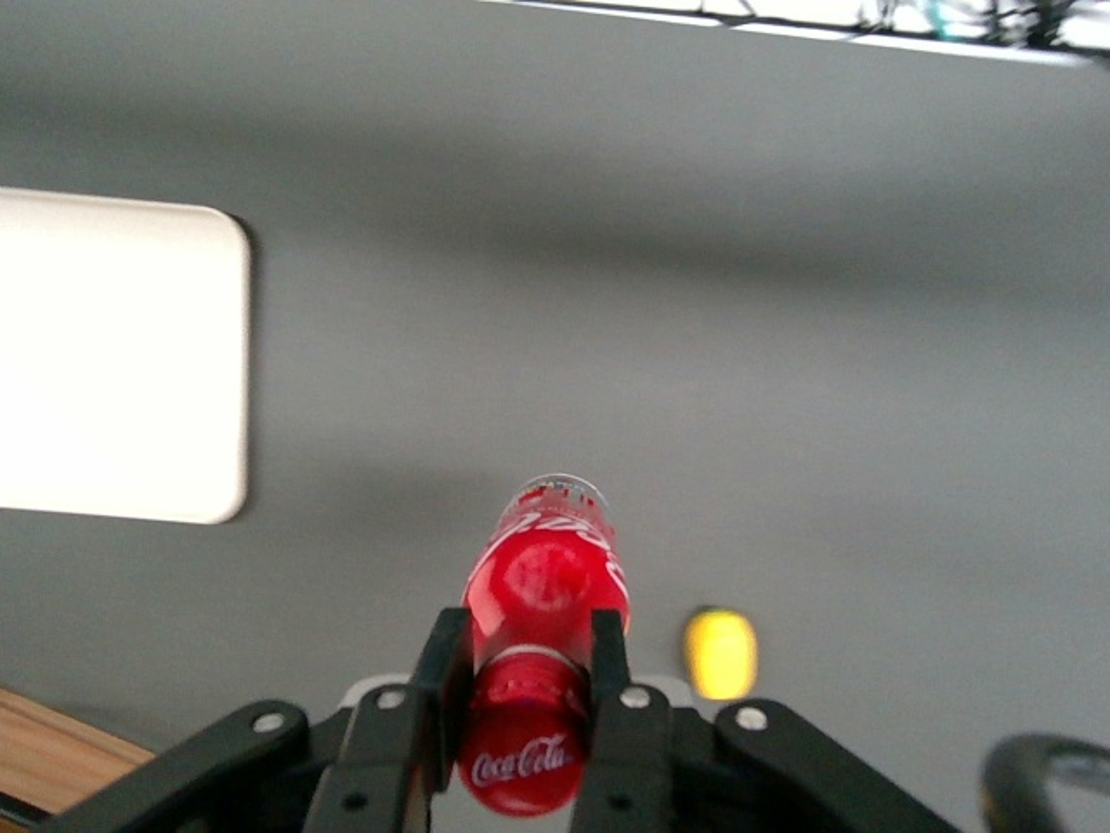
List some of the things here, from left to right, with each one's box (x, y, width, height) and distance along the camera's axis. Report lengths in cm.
1. brown wooden board: [0, 689, 153, 125], 55.8 cm
2. yellow object: [683, 607, 75, 94], 56.1 cm

